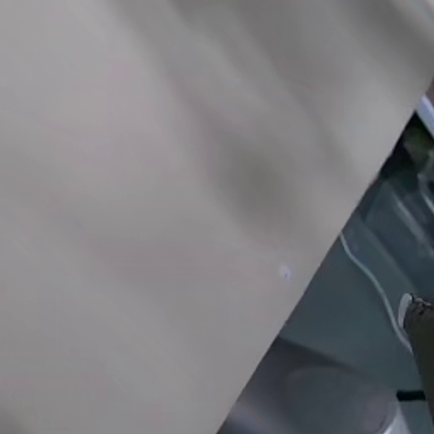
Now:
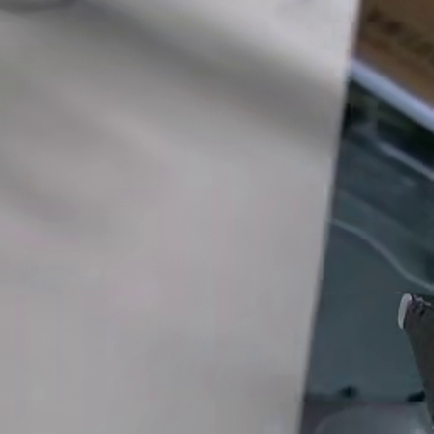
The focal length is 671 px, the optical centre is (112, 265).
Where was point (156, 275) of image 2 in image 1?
[220, 28]
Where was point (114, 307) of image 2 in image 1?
[160, 23]
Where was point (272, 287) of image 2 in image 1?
[342, 120]
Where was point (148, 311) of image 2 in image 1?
[198, 51]
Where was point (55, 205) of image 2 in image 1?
out of view
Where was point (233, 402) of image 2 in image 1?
[260, 193]
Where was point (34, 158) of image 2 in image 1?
out of view
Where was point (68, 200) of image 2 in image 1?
out of view
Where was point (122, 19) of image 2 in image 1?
out of view
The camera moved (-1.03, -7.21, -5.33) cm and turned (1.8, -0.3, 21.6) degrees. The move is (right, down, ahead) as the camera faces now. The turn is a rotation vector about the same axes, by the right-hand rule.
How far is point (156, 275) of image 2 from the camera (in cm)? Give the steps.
Match in image 1: (220, 28)
Lens distortion: small
Without the rotation = (220, 28) rotated by (-1.8, 0.3, -21.6) degrees = (132, 27)
Disparity in y = 27 − 275 = -248 px
Pixels from centre = 27 − 265 = -238 px
Depth = (focal length × move down − pixels from centre × move ahead) / disparity = (671 × (-7.21) − (-238) × (-5.33)) / (-248) = (-4837.91 − 1268.54) / (-248) = -6106.45 / (-248) = 24.6 cm
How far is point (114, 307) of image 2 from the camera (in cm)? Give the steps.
Match in image 1: (160, 23)
Lens distortion: small
Without the rotation = (160, 23) rotated by (-1.8, 0.3, -21.6) degrees = (75, 45)
Disparity in y = 45 − 307 = -262 px
Pixels from centre = 45 − 265 = -220 px
Depth = (focal length × move down − pixels from centre × move ahead) / disparity = (671 × (-7.21) − (-220) × (-5.33)) / (-262) = (-4837.91 − 1172.6) / (-262) = -6010.51 / (-262) = 22.9 cm
